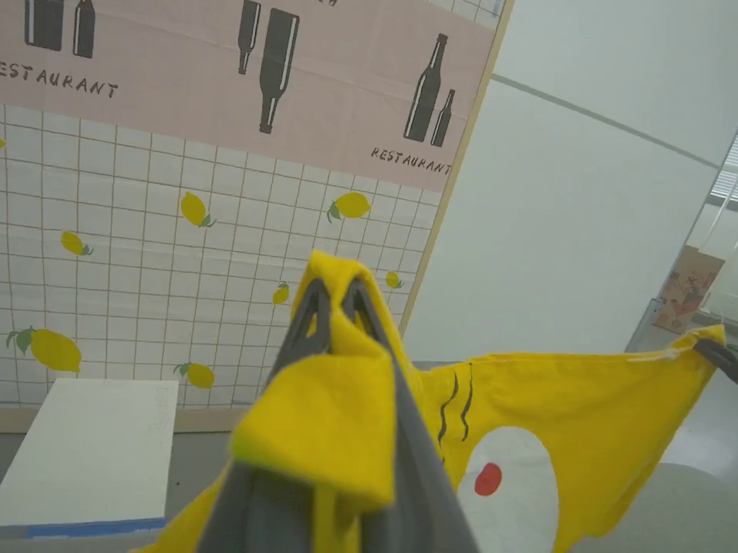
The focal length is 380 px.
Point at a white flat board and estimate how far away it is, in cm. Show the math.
Pixel: (91, 453)
Endpoints: (13, 458), (169, 462)
Span in the image = √((169 - 13)² + (462 - 458)²) = 156 px
Actual span ≈ 22.3 cm
Depth = focal length × actual span / span in the image = 380 × 22.3 / 156 = 54.3 cm
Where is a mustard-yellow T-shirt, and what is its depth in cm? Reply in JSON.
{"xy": [566, 384], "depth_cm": 25.4}
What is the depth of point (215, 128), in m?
0.59
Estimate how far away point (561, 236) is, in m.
1.13
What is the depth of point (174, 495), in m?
0.67
